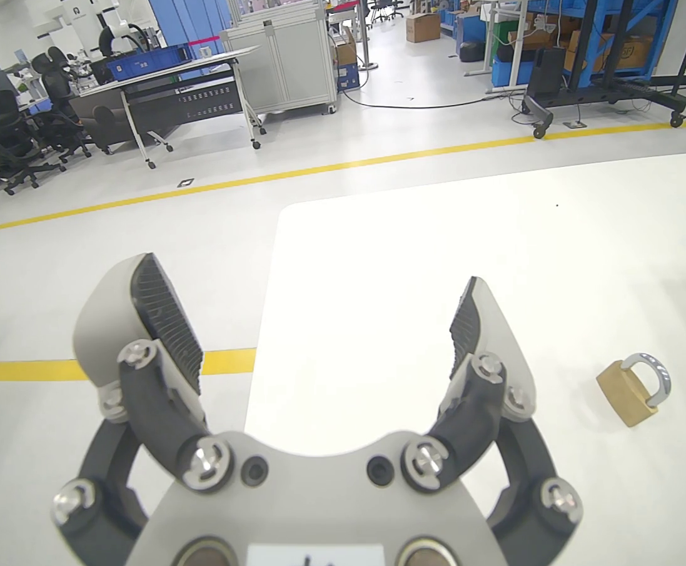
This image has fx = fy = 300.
From the lens, pixel [265, 55] is about 8.1 feet away.
The z-distance from the camera to the lock located at [629, 394] is 0.8 feet.
The straight-line distance between pixel [56, 407] and the lock located at [629, 394] is 5.5 feet.
Of the two, pixel [30, 200] and pixel [147, 214], the farther is pixel [30, 200].
Going straight from pixel [80, 141] to pixel [147, 214] covers 8.3 feet.
Pixel [80, 141] lies at roughly 10.6 feet from the camera.
